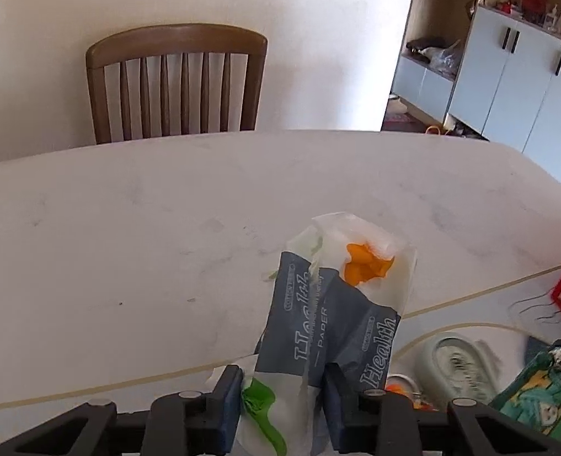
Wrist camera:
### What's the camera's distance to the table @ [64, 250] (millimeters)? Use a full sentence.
Looking through the camera, the table @ [64, 250] is about 301 mm away.

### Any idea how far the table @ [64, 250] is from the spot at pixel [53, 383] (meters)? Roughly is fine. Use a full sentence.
distance from the table @ [64, 250] to the spot at pixel [53, 383] is roughly 0.12 m

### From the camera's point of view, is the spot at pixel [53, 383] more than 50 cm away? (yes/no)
no

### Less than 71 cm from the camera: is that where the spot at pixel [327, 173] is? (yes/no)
yes

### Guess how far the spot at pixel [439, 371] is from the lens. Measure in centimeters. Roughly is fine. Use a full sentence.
The spot at pixel [439, 371] sits 24 cm from the camera.

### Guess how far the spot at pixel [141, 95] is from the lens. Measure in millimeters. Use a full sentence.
The spot at pixel [141, 95] has a depth from the camera of 993 mm.

